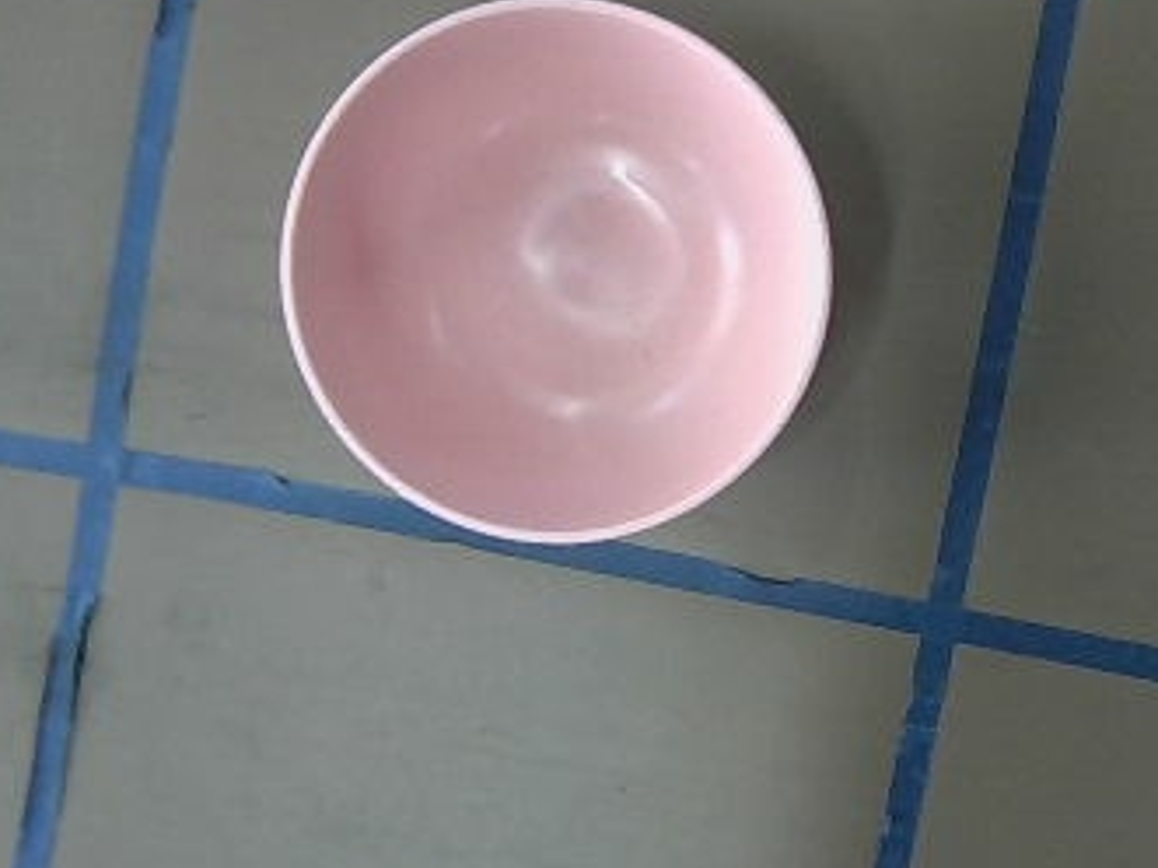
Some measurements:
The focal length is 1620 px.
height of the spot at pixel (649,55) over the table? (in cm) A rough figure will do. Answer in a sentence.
Its height is 5 cm.
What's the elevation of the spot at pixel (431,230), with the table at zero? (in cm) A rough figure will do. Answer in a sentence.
Its height is 2 cm.
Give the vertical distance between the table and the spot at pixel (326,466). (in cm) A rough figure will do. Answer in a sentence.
It's 0 cm up.
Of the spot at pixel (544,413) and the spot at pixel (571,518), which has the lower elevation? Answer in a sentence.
It's the spot at pixel (544,413).
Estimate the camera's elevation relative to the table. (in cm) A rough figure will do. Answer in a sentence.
It's 45 cm up.
